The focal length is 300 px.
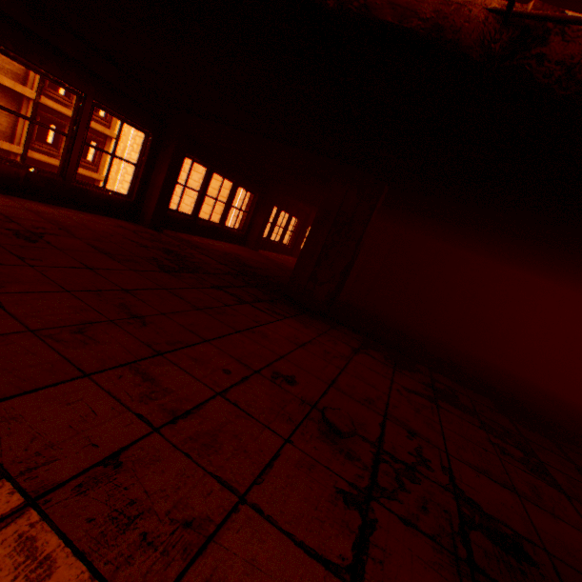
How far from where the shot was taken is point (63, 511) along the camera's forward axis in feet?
3.52

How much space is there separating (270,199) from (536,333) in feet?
30.9

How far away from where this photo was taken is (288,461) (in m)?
1.75

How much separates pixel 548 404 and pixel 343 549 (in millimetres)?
7218

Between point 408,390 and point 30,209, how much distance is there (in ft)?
19.6

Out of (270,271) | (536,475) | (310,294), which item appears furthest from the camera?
(270,271)

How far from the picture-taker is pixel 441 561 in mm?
1512

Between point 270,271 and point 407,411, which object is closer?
point 407,411

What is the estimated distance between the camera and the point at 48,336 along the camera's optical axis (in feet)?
6.38

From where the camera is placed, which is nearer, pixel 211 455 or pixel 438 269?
pixel 211 455

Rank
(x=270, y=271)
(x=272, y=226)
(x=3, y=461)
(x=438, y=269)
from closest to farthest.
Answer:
(x=3, y=461)
(x=270, y=271)
(x=438, y=269)
(x=272, y=226)

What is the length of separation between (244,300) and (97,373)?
2.82 m

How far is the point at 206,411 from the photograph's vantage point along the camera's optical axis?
1867 millimetres

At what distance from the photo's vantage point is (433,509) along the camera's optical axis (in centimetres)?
186

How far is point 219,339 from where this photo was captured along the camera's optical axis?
2.92m

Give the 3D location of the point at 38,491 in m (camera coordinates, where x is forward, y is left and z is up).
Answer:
(1.10, 0.91, -0.72)

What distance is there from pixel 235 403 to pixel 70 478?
39.6 inches

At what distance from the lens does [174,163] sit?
6928 mm

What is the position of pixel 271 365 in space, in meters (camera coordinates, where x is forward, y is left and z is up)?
(2.85, 0.18, -0.69)

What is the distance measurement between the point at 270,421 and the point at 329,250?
3962mm

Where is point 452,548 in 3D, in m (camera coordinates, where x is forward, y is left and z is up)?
(1.62, -0.86, -1.37)

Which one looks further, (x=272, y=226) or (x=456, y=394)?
(x=272, y=226)

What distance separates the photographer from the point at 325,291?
560cm
